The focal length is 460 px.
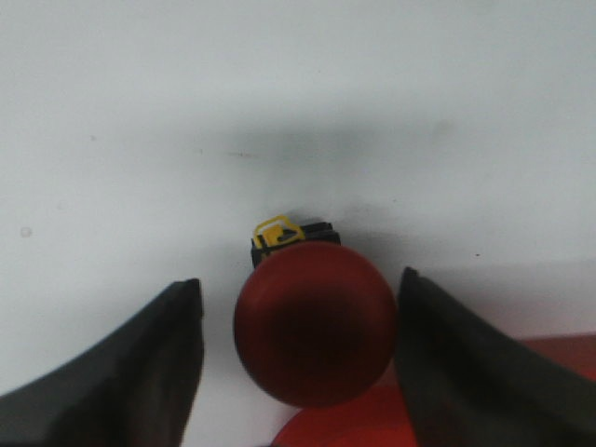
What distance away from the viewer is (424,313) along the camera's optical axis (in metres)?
0.101

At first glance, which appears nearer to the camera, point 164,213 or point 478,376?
point 478,376

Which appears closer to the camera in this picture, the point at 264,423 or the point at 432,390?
the point at 432,390

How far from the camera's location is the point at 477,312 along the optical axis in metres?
0.189

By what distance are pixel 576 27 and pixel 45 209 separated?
0.755ft

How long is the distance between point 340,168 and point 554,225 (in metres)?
0.094

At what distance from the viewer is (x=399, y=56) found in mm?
189

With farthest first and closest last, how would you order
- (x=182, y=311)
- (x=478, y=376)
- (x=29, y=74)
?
(x=29, y=74) > (x=182, y=311) > (x=478, y=376)

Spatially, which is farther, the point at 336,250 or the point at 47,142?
the point at 47,142

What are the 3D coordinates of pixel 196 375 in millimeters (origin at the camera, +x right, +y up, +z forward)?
(-25, -42, 111)

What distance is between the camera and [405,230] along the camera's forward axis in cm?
19.0

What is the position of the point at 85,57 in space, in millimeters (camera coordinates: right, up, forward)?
(-83, 57, 179)

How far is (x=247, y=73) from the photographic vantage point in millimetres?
185

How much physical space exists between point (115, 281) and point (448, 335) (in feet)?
0.449

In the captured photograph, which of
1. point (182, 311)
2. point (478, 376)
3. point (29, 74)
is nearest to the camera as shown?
point (478, 376)

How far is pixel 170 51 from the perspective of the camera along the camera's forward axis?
0.182m

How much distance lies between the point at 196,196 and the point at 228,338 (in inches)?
2.33

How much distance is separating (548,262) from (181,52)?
0.569 feet

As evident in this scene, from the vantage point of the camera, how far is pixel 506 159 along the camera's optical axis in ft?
0.634

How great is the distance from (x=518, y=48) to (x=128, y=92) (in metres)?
0.161

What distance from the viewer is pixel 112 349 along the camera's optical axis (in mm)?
82

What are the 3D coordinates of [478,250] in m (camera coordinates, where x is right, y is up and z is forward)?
(0.075, -0.020, 0.191)

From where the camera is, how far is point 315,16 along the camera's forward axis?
18.6cm
